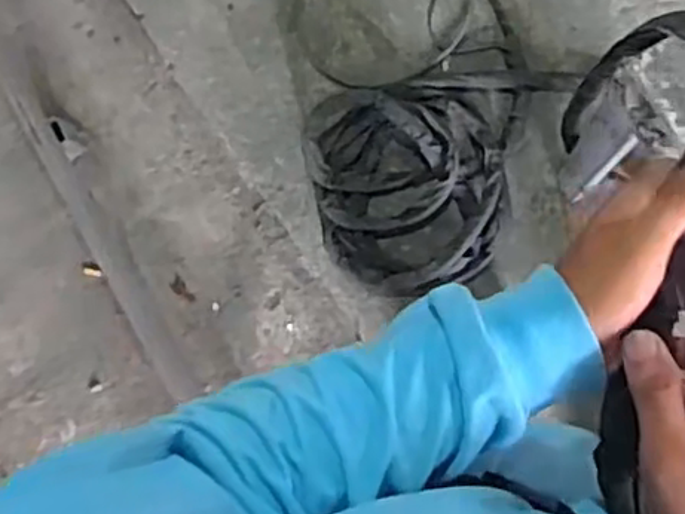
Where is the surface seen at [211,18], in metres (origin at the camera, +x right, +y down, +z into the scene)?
(-0.229, -0.425, 1.578)

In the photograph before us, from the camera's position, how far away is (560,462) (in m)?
0.64

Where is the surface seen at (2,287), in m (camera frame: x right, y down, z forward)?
(-0.604, 0.050, 1.666)

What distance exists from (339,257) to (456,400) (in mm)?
1031

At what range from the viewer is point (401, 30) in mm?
1514

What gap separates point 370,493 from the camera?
1.462ft

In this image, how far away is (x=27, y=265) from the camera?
1.65 meters

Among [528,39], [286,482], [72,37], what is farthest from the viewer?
[72,37]

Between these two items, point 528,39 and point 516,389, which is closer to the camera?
point 516,389

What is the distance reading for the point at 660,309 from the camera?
472mm

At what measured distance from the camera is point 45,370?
5.389ft

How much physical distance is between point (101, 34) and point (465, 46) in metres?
0.68

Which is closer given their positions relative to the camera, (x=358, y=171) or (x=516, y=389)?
(x=516, y=389)

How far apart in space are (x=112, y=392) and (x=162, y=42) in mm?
626

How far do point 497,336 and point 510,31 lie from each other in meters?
1.12

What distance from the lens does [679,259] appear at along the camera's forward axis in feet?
1.54

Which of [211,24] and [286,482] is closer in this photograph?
[286,482]

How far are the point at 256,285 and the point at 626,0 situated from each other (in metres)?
0.81

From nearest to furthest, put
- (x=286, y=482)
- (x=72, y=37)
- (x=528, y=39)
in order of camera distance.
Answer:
(x=286, y=482) → (x=528, y=39) → (x=72, y=37)

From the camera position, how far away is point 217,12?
157.5cm

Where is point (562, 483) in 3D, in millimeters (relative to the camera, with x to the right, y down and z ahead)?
(154, 156, 625)

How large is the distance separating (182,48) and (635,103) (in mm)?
1022

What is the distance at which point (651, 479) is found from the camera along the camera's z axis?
1.442 ft
